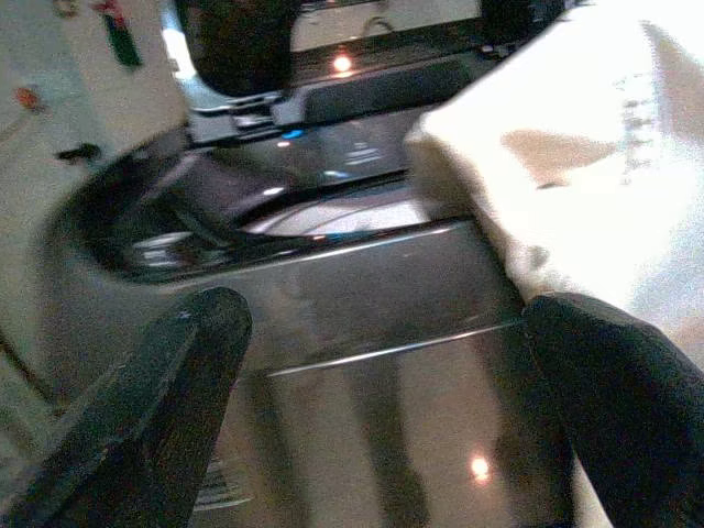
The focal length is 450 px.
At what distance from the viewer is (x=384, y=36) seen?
0.540 meters

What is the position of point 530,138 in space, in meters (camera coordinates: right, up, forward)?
(0.056, 0.041, 0.145)

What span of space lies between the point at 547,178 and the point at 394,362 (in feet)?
0.340

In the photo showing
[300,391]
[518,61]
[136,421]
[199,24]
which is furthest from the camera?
[199,24]

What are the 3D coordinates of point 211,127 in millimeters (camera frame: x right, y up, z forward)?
(-164, 157, 509)

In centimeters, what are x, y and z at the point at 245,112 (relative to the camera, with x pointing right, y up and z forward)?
(-12.6, 17.5, 51.3)

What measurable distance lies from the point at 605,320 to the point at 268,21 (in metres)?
0.500

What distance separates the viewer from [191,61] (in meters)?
0.482

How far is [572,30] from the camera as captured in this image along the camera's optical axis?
0.453ft

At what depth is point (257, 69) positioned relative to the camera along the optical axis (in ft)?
1.652

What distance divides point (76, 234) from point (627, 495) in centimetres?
22.5

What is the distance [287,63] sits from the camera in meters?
0.512

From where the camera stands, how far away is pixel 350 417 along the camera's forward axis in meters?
0.217

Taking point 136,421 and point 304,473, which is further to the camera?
point 304,473

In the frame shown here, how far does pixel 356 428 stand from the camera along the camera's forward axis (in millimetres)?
220

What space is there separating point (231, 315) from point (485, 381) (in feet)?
0.511

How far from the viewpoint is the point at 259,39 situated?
0.484m

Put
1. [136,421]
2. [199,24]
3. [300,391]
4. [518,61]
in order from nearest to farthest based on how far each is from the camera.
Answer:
[136,421], [518,61], [300,391], [199,24]

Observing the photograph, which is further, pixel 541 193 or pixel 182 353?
pixel 541 193

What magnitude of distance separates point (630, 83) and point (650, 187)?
0.032 meters

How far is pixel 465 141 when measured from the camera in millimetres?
157

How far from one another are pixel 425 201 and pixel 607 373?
0.131 m
